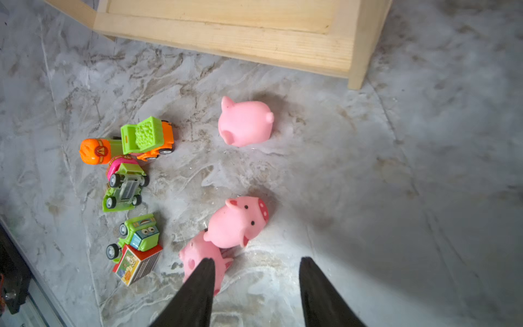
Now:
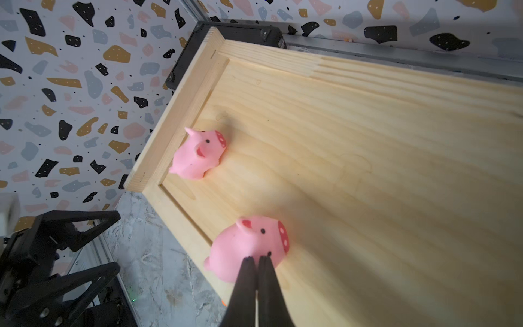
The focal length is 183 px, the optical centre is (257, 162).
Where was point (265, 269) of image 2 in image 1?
on the gripper
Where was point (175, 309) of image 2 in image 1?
[59, 219]
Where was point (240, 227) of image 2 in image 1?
moved
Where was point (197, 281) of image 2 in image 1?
[77, 170]
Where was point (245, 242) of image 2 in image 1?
moved
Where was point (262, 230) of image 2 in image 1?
moved
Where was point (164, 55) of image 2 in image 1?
out of view
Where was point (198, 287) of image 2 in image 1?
[80, 178]
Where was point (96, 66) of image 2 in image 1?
out of view
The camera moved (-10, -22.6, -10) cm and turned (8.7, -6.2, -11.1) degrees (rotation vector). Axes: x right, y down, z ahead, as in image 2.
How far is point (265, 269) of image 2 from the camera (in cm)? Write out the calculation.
In image 1: it moves with the camera, so can't triangulate
Depth by eye ≈ 8.2 cm
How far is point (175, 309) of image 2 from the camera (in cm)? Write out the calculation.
In image 1: (59, 219)
Lens distortion: small, but non-square pixels can throw off triangulation
Depth by eye ≈ 38.9 cm
